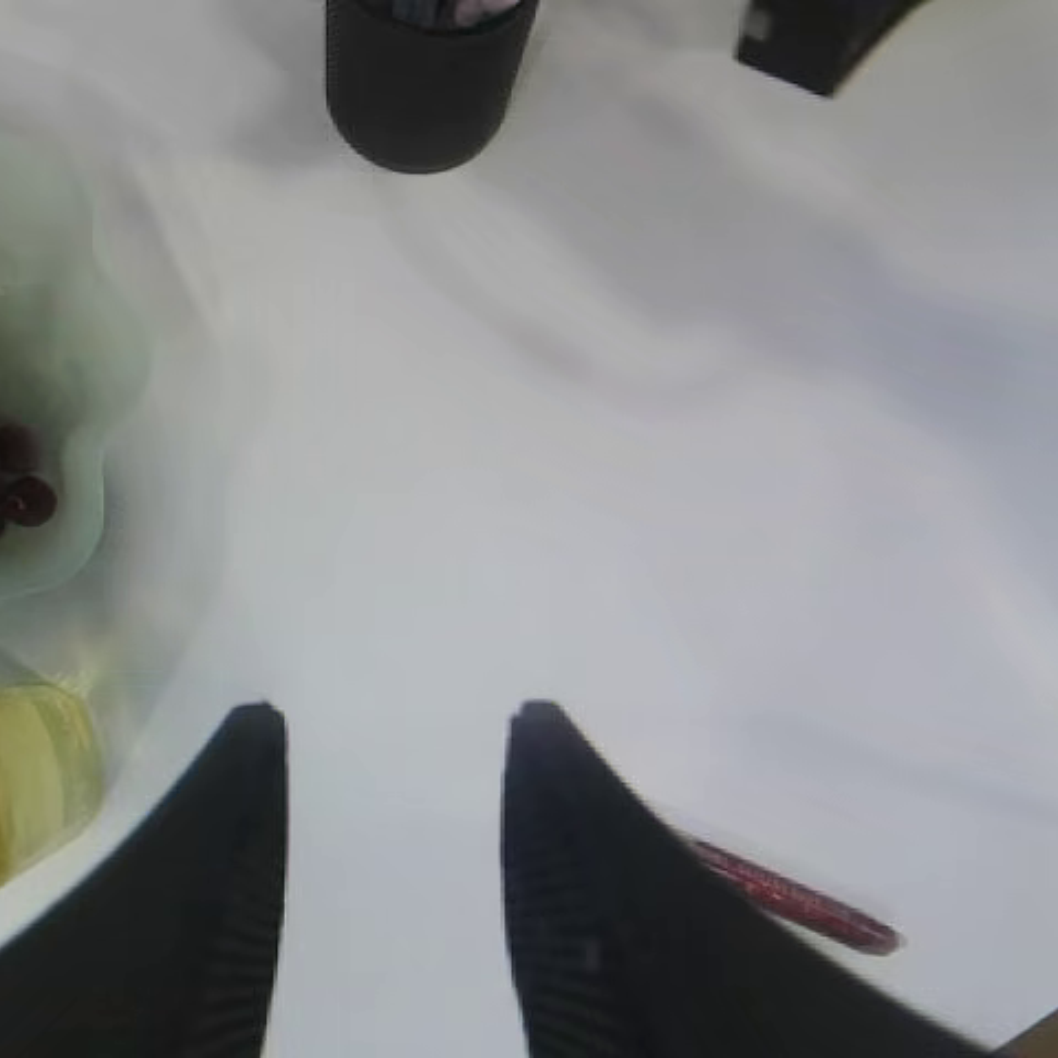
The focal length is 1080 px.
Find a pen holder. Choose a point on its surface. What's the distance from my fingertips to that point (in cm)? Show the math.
Where the fingertips would meet: at (396, 778), depth ≈ 12.0 cm
Pen holder: at (415, 98), depth ≈ 41.1 cm
Forward = object depth − fingertip depth = 41.1 − 12.0 = 29.1 cm
Right of the fingertips ≈ 1.3 cm
Down from the fingertips ≈ -18.1 cm
Distance = √(forward² + right² + down²) = √(29.1² + 1.3² + (-18.1)²) = 34.3 cm
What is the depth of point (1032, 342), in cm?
46.7
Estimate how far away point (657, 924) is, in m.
0.077
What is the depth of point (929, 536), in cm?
45.0
